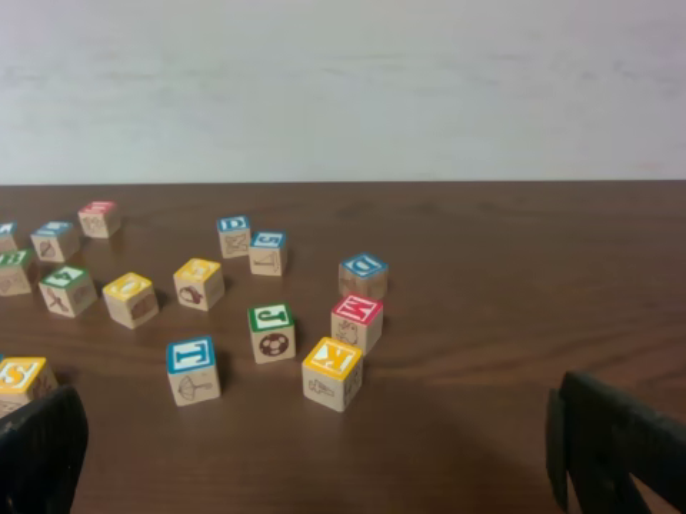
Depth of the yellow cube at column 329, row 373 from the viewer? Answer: About 28.8 centimetres.
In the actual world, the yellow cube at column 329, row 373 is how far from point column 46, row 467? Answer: About 22.0 centimetres.
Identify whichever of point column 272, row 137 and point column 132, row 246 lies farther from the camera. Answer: Point column 272, row 137.
